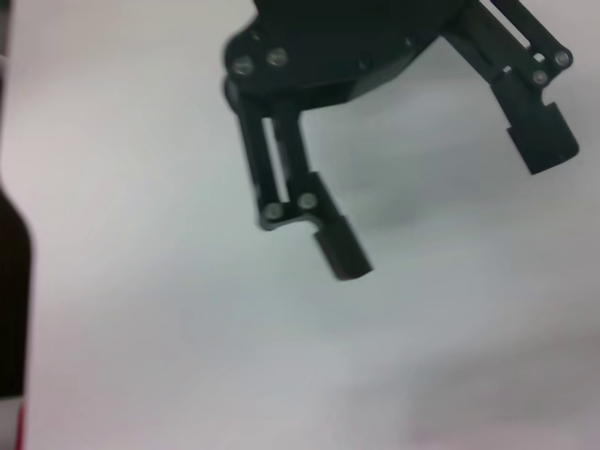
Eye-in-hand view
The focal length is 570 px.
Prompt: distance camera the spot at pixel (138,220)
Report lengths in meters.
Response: About 0.284 meters

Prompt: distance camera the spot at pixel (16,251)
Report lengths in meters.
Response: About 0.286 meters

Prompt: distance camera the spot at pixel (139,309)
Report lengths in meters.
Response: About 0.263 meters

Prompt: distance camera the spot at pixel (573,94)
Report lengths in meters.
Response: About 0.282 meters

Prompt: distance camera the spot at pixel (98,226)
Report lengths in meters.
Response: About 0.286 meters

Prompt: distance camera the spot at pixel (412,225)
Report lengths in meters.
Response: About 0.264 meters

